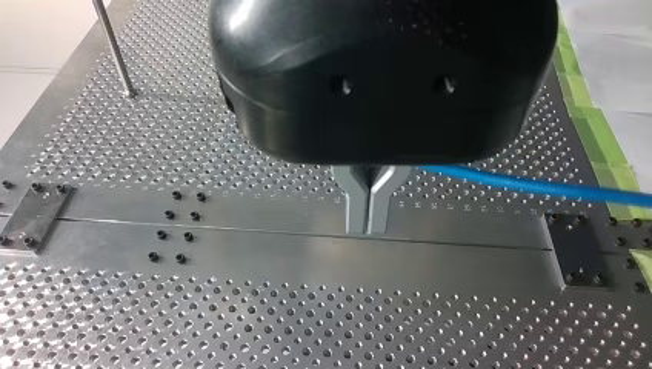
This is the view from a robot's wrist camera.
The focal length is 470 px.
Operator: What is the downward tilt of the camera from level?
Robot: 48 deg
